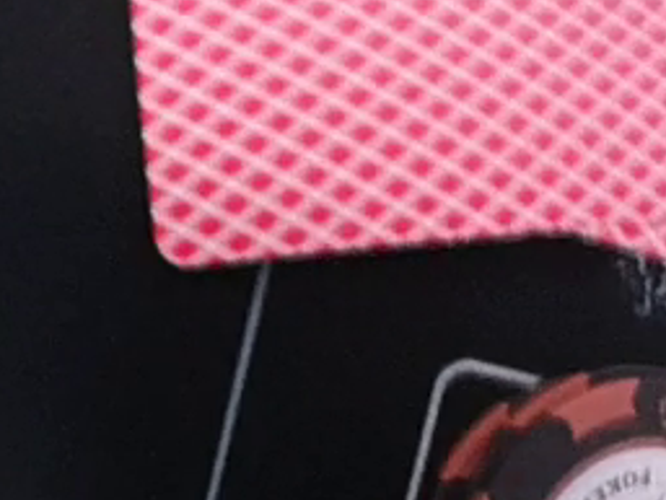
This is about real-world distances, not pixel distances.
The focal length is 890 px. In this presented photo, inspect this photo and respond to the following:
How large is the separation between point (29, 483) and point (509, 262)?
0.186ft

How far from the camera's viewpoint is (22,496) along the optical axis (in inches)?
3.40

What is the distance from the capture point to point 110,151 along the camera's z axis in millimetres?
91

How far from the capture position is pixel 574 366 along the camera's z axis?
0.10 m

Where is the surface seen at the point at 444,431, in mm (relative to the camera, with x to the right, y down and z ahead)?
(12, 19, 93)

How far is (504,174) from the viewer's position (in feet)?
0.30

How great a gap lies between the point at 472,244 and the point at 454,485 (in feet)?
0.09

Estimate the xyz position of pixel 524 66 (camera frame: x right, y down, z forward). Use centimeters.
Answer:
(2.1, -2.0, 9.4)

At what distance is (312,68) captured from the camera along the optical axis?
9.1 centimetres

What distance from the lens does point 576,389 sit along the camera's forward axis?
0.286 ft

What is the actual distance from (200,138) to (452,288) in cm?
3.1

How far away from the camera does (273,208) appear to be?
8.9 centimetres

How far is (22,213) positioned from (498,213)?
0.05 meters

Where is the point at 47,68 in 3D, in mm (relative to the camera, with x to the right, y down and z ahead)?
(-30, -20, 91)

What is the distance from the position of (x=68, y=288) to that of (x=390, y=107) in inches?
1.50

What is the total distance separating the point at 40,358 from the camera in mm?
88

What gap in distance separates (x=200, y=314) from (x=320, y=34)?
0.104 ft

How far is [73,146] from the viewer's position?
91 millimetres
